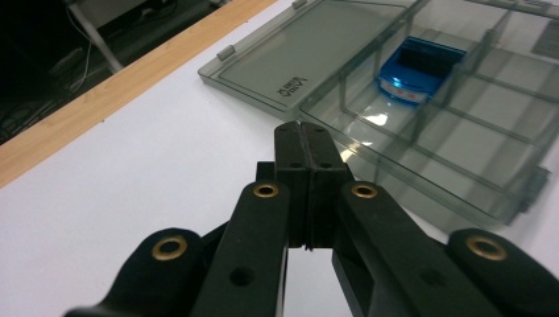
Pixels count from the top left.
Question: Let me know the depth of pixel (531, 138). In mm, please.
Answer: 201 millimetres.

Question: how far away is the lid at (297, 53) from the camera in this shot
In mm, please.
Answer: 296 millimetres.

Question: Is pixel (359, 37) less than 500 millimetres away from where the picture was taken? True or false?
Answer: True.

